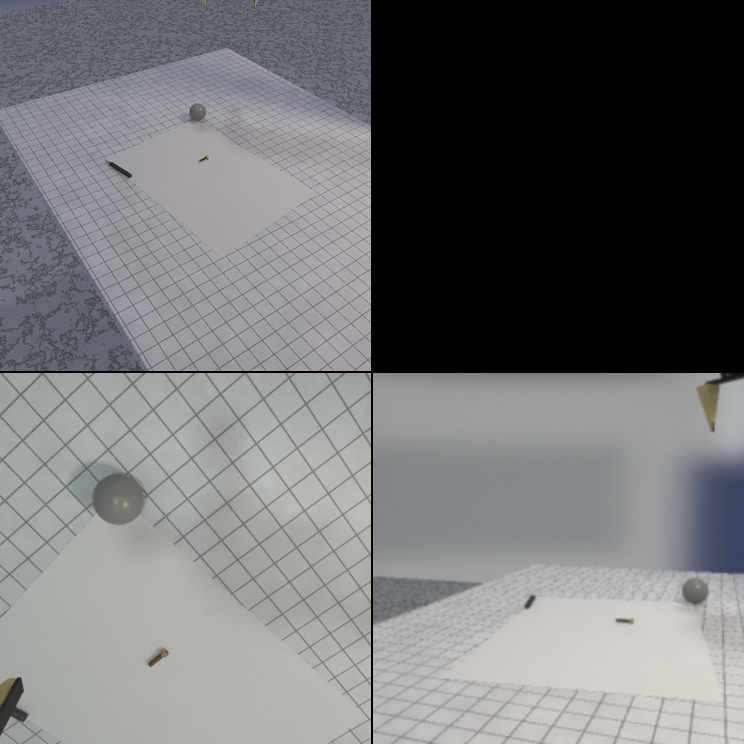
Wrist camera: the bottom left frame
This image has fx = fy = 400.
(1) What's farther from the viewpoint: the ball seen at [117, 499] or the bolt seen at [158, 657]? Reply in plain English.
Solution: The bolt, it's more distant.
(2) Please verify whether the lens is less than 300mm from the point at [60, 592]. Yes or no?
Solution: no
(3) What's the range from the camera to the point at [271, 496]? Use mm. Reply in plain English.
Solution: Around 401mm.
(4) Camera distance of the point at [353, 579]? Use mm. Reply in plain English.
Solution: The camera is 435mm from the point at [353, 579].
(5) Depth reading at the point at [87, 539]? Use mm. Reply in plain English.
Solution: The depth is 415mm.
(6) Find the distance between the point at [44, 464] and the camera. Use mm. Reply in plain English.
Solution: It's about 388mm away.
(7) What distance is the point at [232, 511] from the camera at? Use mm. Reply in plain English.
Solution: It's about 406mm away.
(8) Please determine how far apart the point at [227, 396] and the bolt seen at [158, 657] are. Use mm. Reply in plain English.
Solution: That's roughly 286mm.
